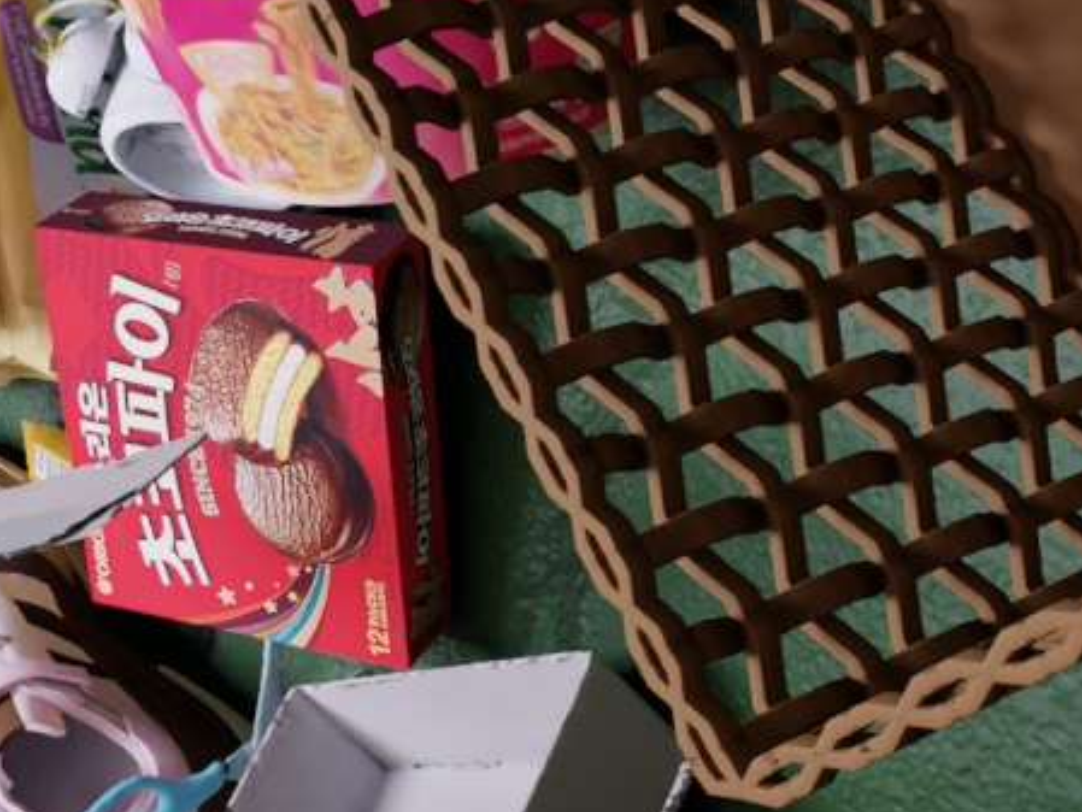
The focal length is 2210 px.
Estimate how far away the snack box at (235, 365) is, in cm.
77.9
